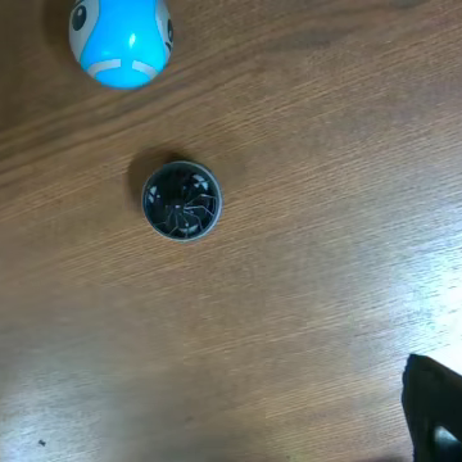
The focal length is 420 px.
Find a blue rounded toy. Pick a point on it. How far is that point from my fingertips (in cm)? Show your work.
Where the fingertips would meet: at (178, 382), depth ≈ 9.5 cm
Blue rounded toy: at (119, 27), depth ≈ 22.0 cm
Forward = object depth − fingertip depth = 22.0 − 9.5 = 12.5 cm
Right of the fingertips ≈ -3.1 cm
Down from the fingertips ≈ -14.2 cm
Distance = √(forward² + right² + down²) = √(12.5² + (-3.1)² + (-14.2)²) = 19.2 cm
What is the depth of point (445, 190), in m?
0.267
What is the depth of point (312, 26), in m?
0.258
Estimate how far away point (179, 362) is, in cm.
32.2
